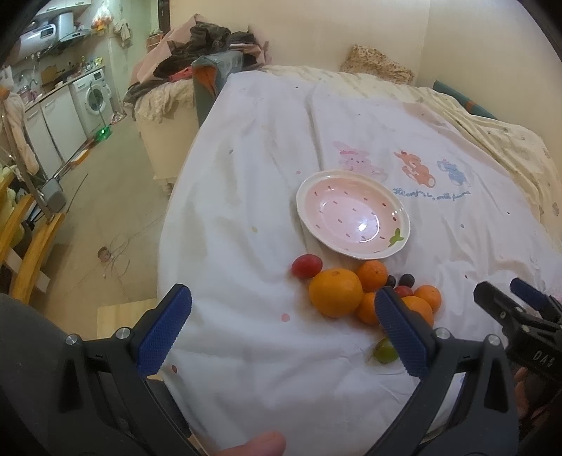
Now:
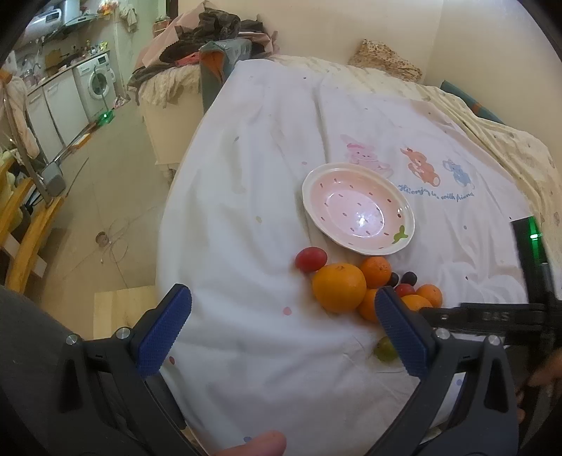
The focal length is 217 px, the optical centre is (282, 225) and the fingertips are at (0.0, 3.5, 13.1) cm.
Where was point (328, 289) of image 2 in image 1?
[325, 295]
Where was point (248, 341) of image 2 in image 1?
[247, 347]
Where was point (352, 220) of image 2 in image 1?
[347, 225]
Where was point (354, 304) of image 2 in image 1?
[352, 308]
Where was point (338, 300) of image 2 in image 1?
[335, 305]
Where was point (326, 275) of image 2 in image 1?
[322, 281]
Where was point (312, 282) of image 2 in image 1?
[308, 288]
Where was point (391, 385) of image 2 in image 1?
[390, 386]
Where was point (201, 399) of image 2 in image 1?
[203, 404]
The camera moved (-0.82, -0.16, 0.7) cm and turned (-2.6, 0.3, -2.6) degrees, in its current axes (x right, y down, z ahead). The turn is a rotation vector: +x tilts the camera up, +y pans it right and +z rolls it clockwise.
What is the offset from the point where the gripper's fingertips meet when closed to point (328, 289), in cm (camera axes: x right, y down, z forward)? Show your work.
Match in image 1: (325, 295)
Lens distortion: small
With the camera's turn undone = (325, 295) rotated by (2.6, -0.3, 2.6) degrees = (320, 286)
Disparity in x = 320 - 328 = -8 px, too small to triangulate
Depth ≈ 21.9 cm
Right of the camera ≈ 4.9 cm
Down from the camera ≈ 6.9 cm
From the fingertips = (right, down, depth) - fingertips = (4.9, 6.9, 21.9) - (0.0, 3.5, 13.1) = (4.9, 3.4, 8.8) cm
Between the fingers? no
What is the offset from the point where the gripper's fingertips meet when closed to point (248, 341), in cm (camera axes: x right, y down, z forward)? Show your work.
Match in image 1: (247, 347)
Lens distortion: too large to triangulate
Depth ≈ 19.5 cm
Right of the camera ≈ -3.5 cm
Down from the camera ≈ 11.8 cm
From the fingertips = (right, down, depth) - fingertips = (-3.5, 11.8, 19.5) - (0.0, 3.5, 13.1) = (-3.5, 8.3, 6.4) cm
Between the fingers? no
